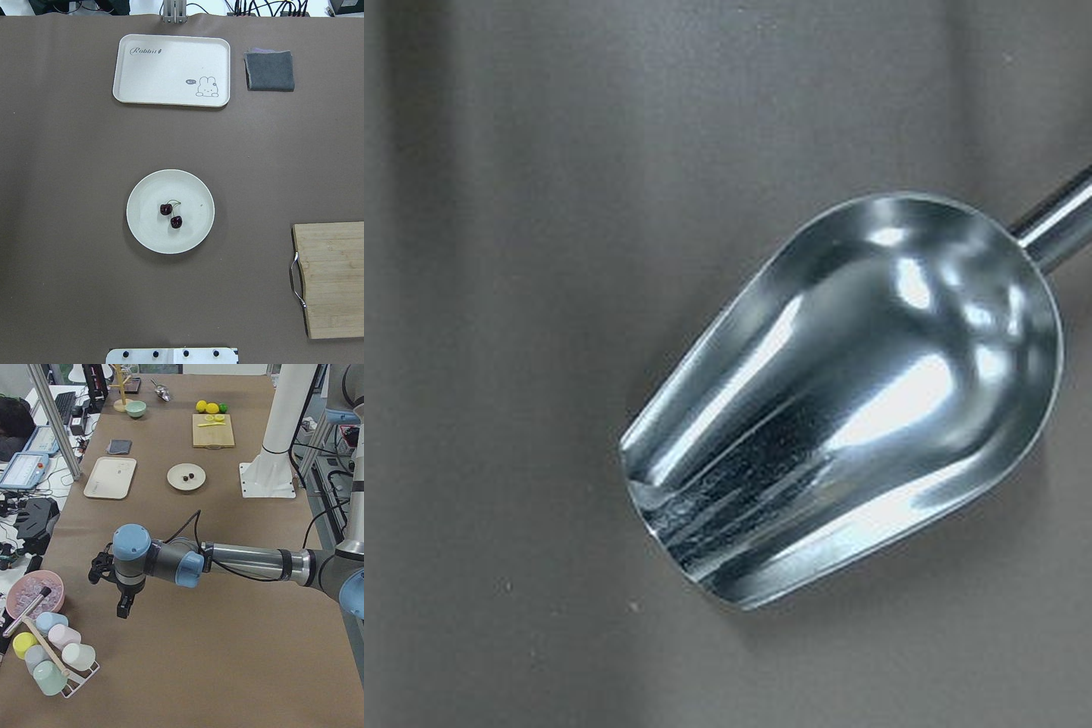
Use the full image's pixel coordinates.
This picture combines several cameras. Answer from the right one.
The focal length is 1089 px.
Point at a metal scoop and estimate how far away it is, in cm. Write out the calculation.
Location: (850, 401)
Edge pixels: (878, 195), (1061, 379)
Apparent size = sqrt((1061 - 878)**2 + (379 - 195)**2) = 260 px
Physical size ~ 7.7 cm
Depth = focal length * physical size / apparent size = 1089 * 7.7 / 260 = 32.3 cm
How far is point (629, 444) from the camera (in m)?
0.368
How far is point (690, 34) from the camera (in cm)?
37.4
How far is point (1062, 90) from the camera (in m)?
0.365
